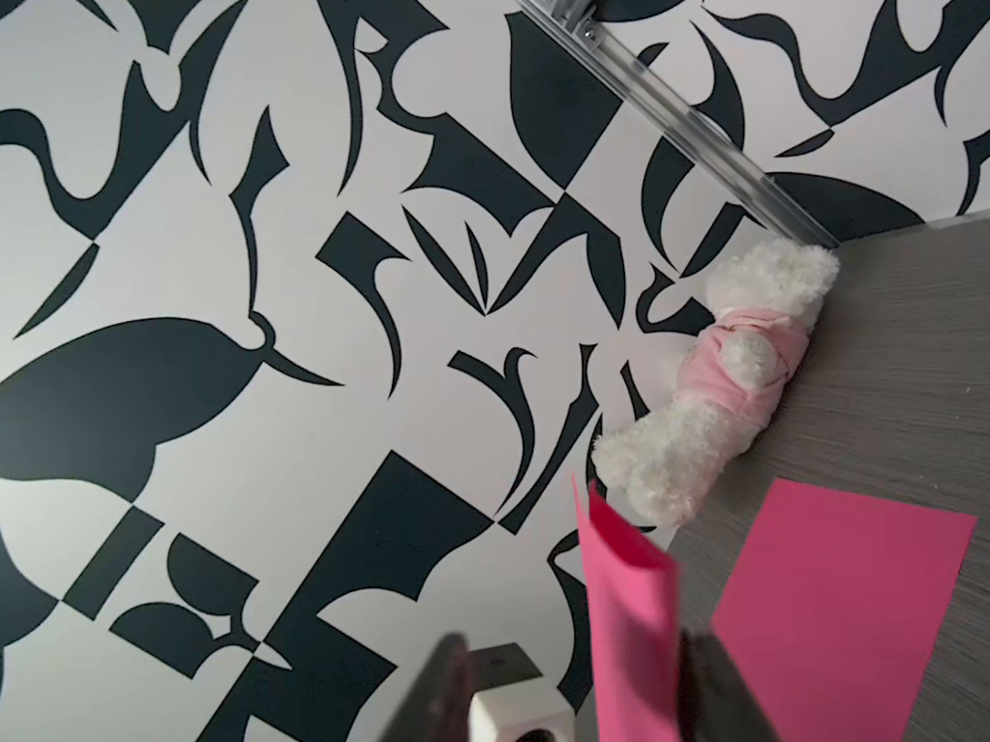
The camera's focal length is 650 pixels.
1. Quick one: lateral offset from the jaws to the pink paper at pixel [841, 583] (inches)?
right: 6.8
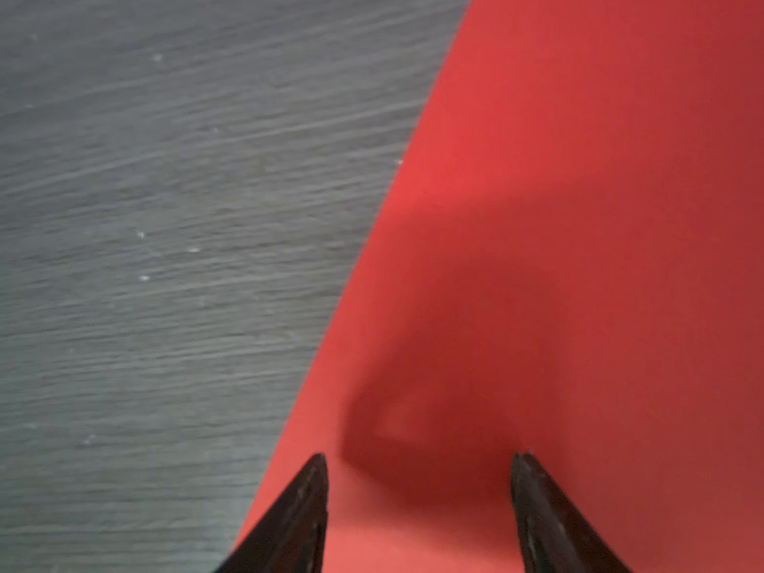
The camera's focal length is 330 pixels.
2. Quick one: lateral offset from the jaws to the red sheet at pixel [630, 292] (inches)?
right: 2.2
